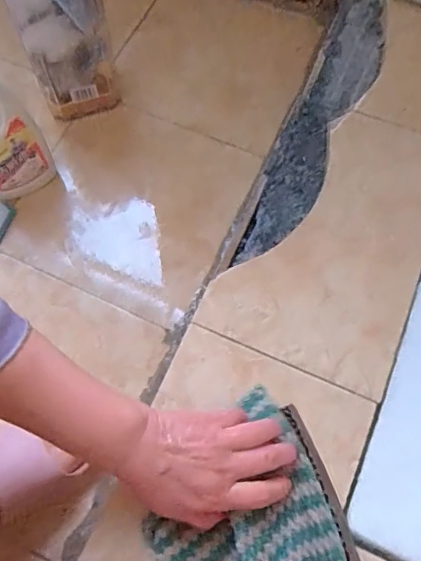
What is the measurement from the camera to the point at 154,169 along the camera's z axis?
71.3cm

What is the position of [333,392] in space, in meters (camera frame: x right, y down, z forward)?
(0.107, 0.100, 0.426)

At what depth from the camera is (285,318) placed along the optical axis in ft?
1.478

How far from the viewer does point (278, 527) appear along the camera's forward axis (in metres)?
0.361

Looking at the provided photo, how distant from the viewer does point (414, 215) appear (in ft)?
1.625

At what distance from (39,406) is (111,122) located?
1.724 ft

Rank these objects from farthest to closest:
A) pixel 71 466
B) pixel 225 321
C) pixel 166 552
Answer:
pixel 71 466 → pixel 225 321 → pixel 166 552

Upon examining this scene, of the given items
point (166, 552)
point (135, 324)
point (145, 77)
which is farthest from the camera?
point (145, 77)

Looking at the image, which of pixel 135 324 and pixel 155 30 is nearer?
pixel 135 324

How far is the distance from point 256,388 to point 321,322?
0.286 ft

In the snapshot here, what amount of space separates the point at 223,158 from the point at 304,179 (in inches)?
8.98

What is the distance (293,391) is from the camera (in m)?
0.426

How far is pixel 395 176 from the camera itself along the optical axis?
513mm

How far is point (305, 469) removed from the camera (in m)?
0.393

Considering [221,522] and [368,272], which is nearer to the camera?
[221,522]

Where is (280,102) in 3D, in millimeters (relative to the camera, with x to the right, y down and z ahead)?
(103, -269, 741)

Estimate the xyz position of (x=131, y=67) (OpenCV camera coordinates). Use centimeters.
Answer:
(-12.2, -32.1, 72.4)

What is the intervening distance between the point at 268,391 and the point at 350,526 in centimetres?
12.4

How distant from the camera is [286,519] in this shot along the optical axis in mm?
366

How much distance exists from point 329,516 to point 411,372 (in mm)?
145

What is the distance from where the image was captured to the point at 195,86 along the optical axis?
0.748 m

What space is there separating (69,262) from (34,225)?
0.080 metres
